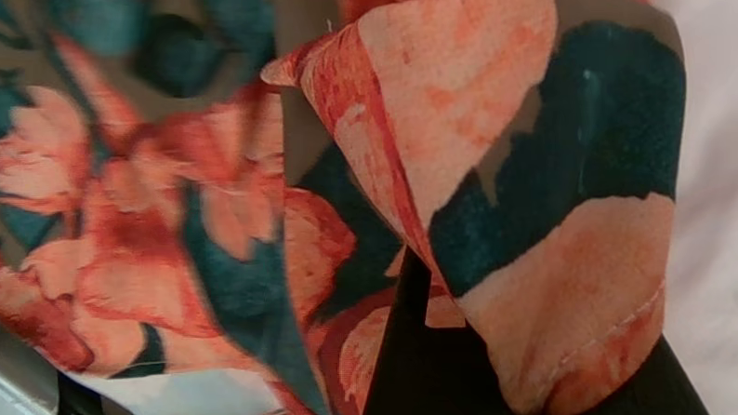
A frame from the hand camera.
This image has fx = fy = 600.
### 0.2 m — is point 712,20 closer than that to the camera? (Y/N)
Y

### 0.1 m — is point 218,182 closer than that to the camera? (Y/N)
N

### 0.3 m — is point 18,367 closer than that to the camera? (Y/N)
N

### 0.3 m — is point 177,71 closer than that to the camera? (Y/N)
Y

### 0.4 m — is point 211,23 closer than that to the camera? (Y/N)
Y

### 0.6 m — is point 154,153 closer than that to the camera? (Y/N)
Y

